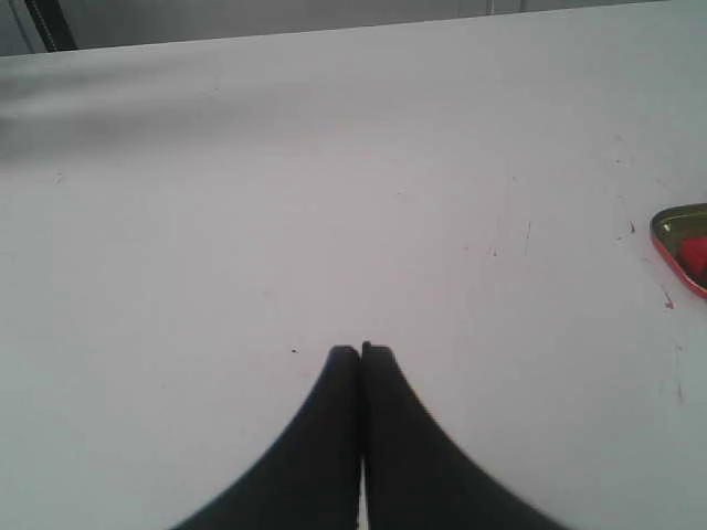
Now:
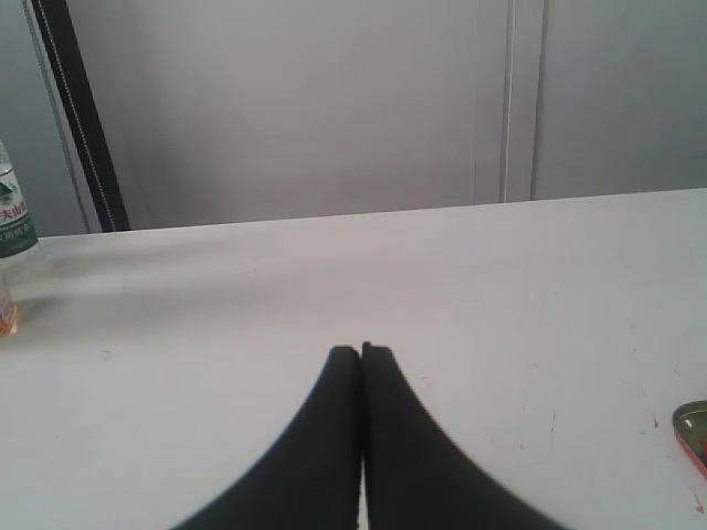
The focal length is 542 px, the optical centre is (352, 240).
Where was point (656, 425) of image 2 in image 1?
[633, 231]
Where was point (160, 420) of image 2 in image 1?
[123, 237]
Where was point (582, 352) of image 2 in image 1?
[564, 164]
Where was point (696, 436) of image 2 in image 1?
[673, 240]
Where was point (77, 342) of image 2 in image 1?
[26, 163]
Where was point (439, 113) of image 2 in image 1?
out of view
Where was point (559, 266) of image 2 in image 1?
[547, 79]
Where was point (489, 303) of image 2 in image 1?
[470, 118]
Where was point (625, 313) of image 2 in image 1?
[612, 124]
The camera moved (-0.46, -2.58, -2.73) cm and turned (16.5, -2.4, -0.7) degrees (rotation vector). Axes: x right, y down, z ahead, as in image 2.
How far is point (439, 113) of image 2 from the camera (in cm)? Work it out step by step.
In image 1: out of view, so can't triangulate
Estimated depth ≈ 93.5 cm
